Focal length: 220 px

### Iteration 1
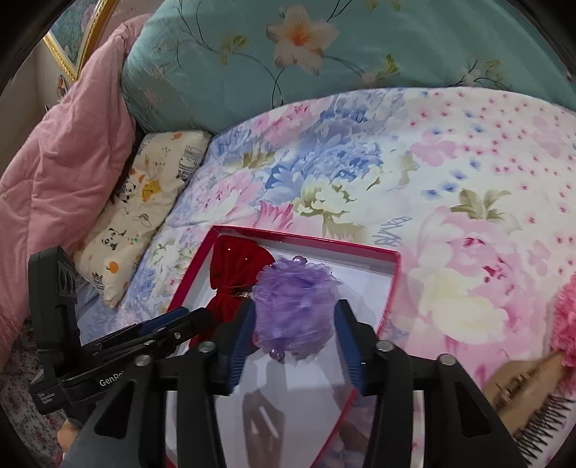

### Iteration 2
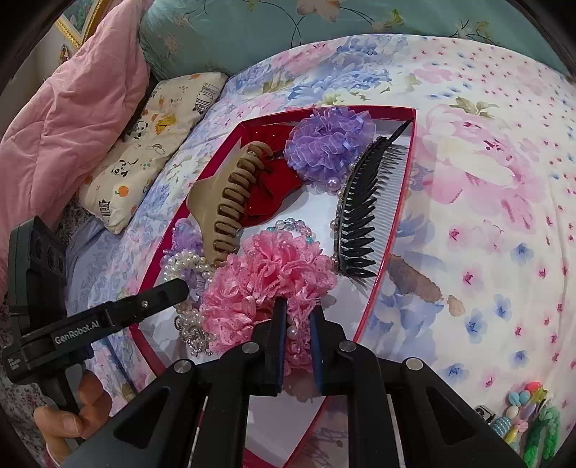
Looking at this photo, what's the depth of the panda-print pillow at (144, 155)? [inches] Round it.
15
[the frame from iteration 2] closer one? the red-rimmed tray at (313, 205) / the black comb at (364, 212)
black comb
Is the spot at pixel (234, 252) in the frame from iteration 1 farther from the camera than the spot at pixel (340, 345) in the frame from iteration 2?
yep
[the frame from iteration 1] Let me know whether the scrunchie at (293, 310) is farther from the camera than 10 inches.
nope
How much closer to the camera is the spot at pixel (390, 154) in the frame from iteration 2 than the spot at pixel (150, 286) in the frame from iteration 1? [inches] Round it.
6
